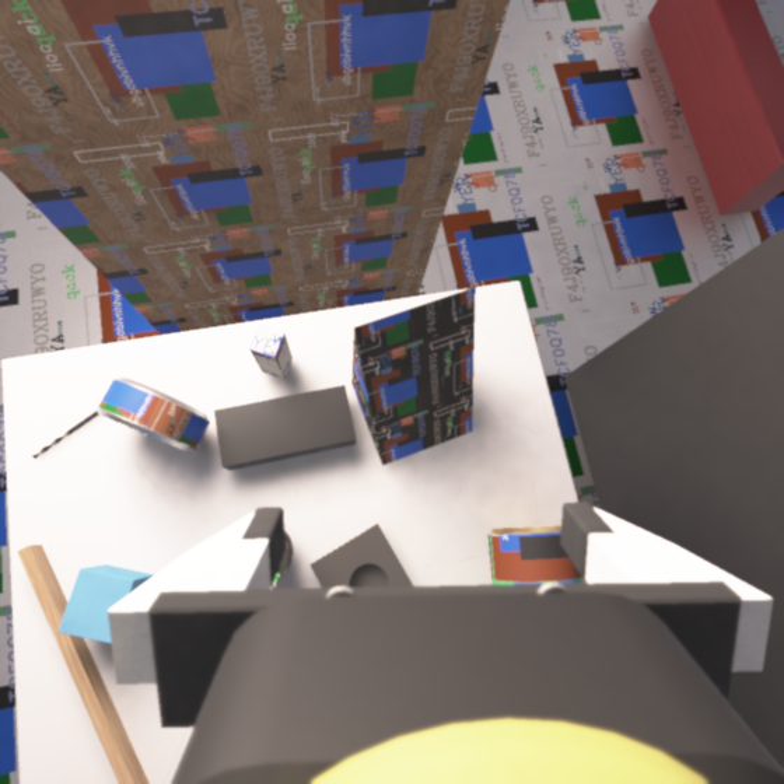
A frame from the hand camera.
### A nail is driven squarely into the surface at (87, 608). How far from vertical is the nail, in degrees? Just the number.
0

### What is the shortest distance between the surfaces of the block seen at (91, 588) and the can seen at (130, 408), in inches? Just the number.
4

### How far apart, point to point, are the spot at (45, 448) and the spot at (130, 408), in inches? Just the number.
5

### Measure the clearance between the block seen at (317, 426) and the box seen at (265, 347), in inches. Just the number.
1

